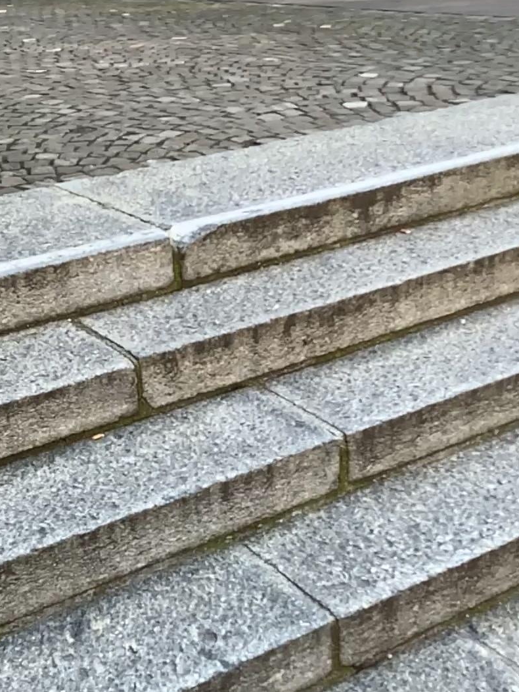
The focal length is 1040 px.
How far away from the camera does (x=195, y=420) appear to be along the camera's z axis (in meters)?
2.31

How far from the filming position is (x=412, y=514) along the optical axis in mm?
2227

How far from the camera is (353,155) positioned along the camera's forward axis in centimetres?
339

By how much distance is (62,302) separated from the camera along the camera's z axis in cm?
247

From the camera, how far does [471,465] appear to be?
7.94ft

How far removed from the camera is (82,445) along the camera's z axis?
7.22 feet

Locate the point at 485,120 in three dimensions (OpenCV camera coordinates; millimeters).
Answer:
(778, -773, 3749)

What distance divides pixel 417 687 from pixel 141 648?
528mm

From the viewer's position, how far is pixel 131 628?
187 cm

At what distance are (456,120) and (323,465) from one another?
1.89 metres

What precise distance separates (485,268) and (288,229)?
0.56 meters

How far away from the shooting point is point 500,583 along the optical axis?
2.18 metres

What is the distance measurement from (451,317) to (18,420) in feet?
4.03

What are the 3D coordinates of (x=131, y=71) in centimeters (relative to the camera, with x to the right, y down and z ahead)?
(-61, -130, 501)

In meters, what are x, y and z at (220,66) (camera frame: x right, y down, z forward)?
(-0.19, -1.32, 5.06)

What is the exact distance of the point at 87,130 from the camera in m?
3.87

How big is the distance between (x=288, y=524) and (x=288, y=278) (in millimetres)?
775
